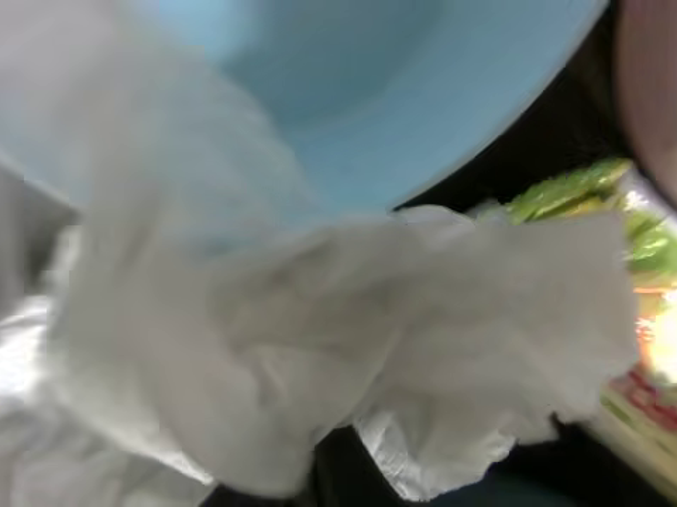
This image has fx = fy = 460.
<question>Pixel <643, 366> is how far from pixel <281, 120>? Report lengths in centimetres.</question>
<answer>11.4 cm</answer>
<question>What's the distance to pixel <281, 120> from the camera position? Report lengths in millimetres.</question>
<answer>113 mm</answer>
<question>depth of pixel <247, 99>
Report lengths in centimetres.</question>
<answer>11.1 cm</answer>
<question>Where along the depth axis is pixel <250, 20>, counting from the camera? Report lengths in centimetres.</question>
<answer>10.8 cm</answer>
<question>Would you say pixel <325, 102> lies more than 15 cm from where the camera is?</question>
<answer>No</answer>
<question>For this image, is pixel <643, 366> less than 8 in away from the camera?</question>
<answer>Yes</answer>
